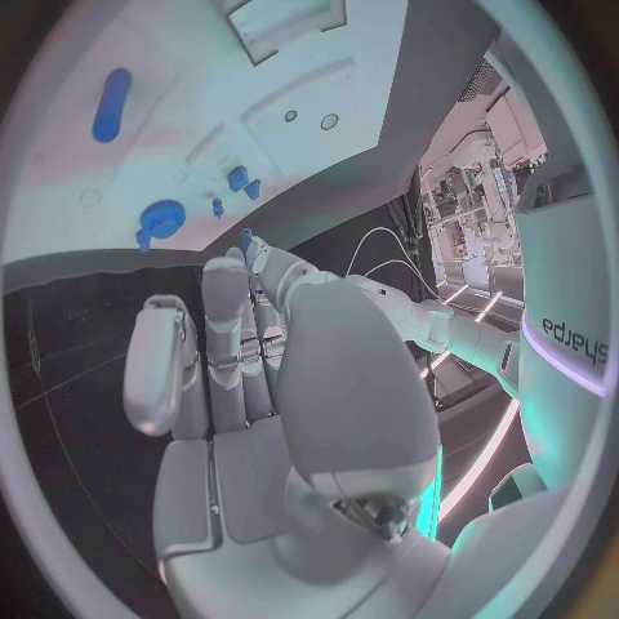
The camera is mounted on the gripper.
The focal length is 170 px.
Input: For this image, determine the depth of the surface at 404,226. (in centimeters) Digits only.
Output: 63.6
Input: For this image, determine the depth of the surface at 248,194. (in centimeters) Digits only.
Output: 21.8
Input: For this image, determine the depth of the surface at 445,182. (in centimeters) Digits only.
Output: 235.6
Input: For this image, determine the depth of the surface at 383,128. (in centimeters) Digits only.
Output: 18.9
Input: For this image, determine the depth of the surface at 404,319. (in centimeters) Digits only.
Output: 32.6
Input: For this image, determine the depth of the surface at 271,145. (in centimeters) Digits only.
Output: 16.4
